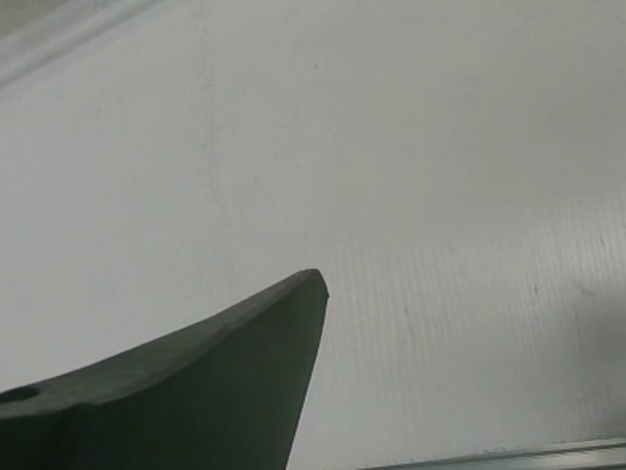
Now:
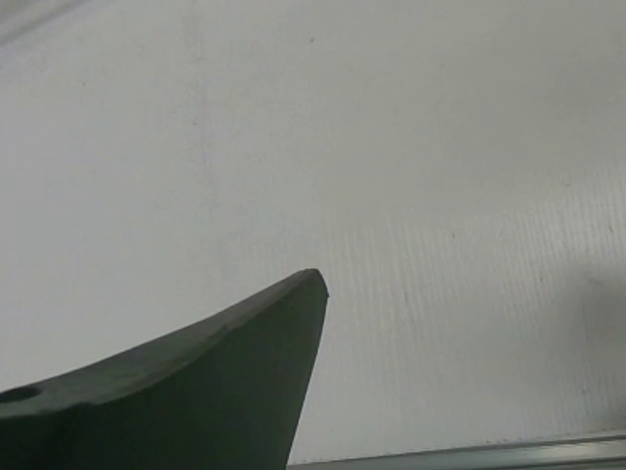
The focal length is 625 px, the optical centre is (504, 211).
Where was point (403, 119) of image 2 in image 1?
[402, 139]
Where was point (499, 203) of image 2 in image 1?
[494, 218]
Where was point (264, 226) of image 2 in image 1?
[269, 244]
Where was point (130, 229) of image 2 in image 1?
[139, 249]
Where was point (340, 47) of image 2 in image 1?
[343, 72]
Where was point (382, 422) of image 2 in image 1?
[382, 434]
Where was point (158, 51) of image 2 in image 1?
[170, 79]
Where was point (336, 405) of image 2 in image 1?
[337, 417]
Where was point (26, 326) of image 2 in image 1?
[36, 345]
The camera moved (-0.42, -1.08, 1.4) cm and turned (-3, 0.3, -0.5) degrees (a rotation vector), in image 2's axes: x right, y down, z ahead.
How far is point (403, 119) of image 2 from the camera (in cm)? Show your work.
In image 1: (402, 139)
Lens distortion: small
Corrected for the turn = (402, 139) rotated by (3, -0.3, 0.5) degrees = (399, 105)
Parallax in y = 105 - 119 = -14 px
Pixels from centre = 105 - 211 = -106 px
Depth = (focal length × move down - pixels from centre × move ahead) / parallax = (625 × (-1.08) - (-106) × 1.4) / (-14) = (-675 - (-148.4)) / (-14) = -526.6 / (-14) = 37.6 cm
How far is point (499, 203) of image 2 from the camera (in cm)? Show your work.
In image 1: (494, 218)
Lens distortion: small
Corrected for the turn = (494, 218) rotated by (3, -0.3, 0.5) degrees = (491, 185)
Parallax in y = 185 - 203 = -18 px
Pixels from centre = 185 - 211 = -26 px
Depth = (focal length × move down - pixels from centre × move ahead) / parallax = (625 × (-1.08) - (-26) × 1.4) / (-18) = (-675 - (-36.4)) / (-18) = -638.6 / (-18) = 35.5 cm
